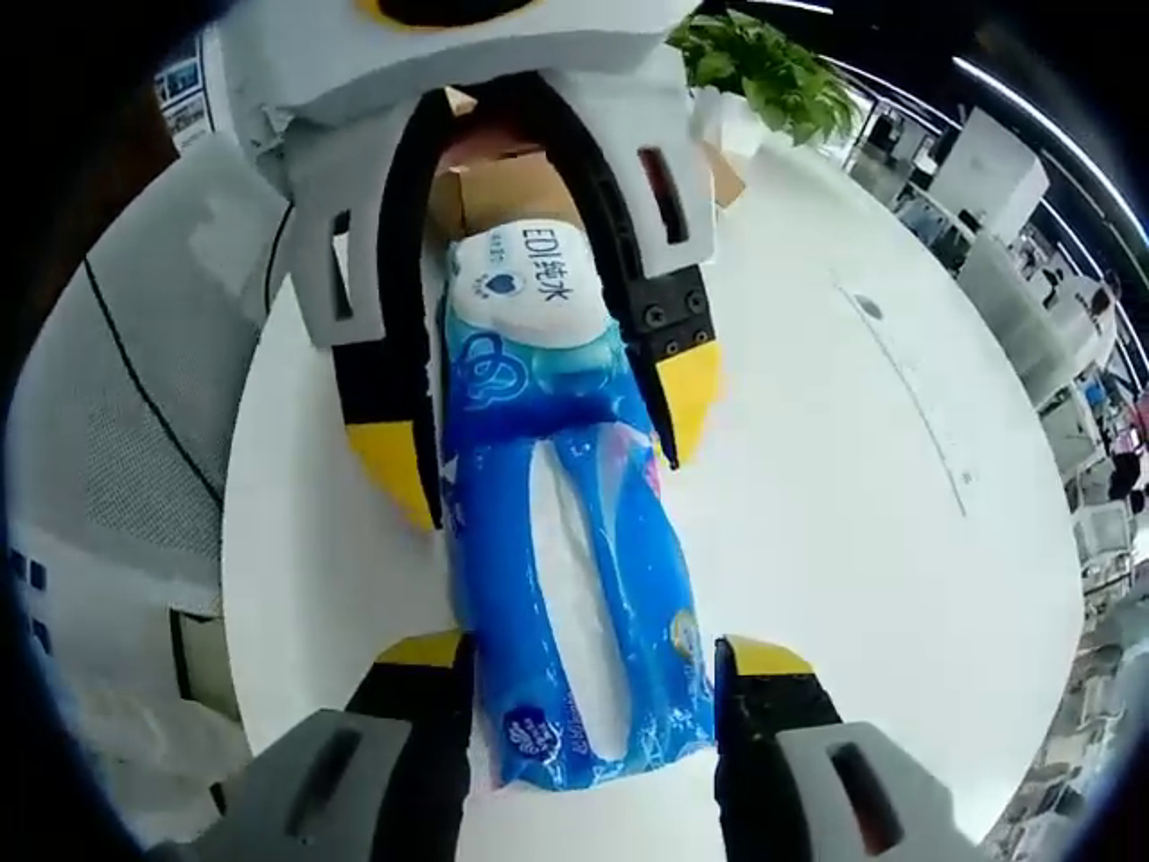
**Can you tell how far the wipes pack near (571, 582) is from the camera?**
4.5 in

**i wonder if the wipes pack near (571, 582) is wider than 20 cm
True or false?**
False

